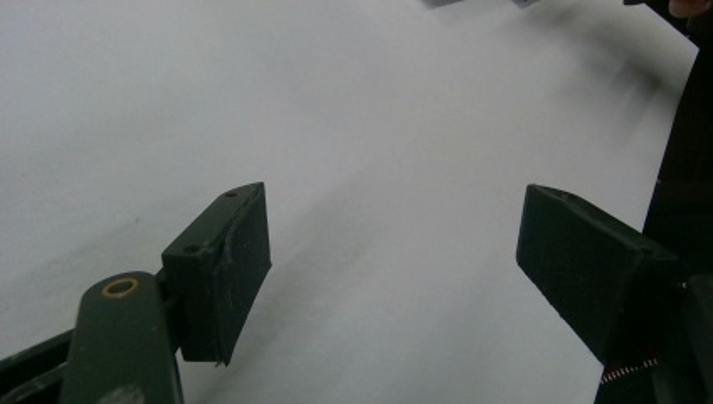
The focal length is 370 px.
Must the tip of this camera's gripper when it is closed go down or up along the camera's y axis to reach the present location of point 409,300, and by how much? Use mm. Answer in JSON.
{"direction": "down", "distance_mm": 40}

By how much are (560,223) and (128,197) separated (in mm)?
142

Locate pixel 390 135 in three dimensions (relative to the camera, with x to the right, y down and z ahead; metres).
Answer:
(0.018, -0.036, 0.196)

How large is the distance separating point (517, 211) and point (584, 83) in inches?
6.81

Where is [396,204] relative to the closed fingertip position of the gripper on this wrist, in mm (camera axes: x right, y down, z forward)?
(9, -1, 64)

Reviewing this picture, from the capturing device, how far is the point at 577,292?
0.267 ft

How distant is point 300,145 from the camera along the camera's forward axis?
0.17m

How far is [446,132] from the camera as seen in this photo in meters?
0.21

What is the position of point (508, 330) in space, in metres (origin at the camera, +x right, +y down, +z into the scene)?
(0.069, 0.058, 0.165)

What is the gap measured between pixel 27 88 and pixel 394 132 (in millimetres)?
159

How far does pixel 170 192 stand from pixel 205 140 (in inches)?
1.12

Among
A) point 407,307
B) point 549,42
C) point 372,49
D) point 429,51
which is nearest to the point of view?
point 407,307

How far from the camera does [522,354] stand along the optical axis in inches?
6.36

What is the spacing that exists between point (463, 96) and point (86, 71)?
0.20 metres

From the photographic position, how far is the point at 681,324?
0.204 ft

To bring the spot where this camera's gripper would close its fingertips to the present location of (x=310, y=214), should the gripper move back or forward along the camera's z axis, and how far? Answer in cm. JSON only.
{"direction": "forward", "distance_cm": 4.6}

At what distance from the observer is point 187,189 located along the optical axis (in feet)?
0.47

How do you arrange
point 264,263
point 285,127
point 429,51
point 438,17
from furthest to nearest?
point 438,17
point 429,51
point 285,127
point 264,263

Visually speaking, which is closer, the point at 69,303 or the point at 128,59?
the point at 69,303

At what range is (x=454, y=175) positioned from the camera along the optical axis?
0.20 m

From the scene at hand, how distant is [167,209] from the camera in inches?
5.43

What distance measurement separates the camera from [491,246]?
0.605 ft

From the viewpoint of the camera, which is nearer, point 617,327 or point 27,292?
point 617,327

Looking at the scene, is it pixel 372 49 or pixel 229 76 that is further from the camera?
pixel 372 49

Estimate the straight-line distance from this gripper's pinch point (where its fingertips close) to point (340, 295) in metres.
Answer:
0.05

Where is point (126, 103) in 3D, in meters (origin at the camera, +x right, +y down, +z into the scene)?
(-0.096, -0.041, 0.152)

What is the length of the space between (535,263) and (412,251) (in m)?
0.07
